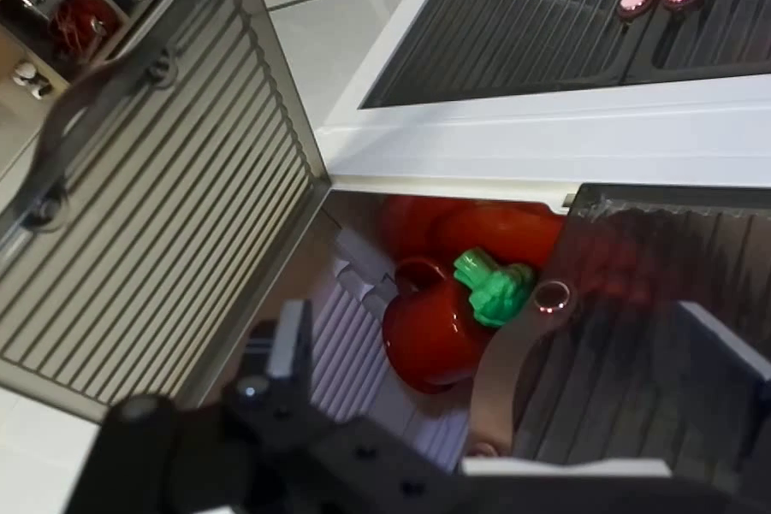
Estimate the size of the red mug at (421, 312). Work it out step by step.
True size ~ 10.8 cm
Edge pixels: (397, 266), (458, 382)
Size in the image = sqrt((458 - 397)**2 + (382 - 266)**2) = 131 px
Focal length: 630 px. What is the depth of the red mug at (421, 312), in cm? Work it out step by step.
Distance = focal length * true size / size in the image = 630 * 10.8 / 131 = 51.9 cm
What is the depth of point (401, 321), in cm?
52.9
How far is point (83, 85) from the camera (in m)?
0.254
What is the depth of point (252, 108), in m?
0.343
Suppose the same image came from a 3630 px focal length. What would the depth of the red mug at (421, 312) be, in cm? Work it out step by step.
Distance = focal length * true size / size in the image = 3630 * 10.8 / 131 = 299.3 cm
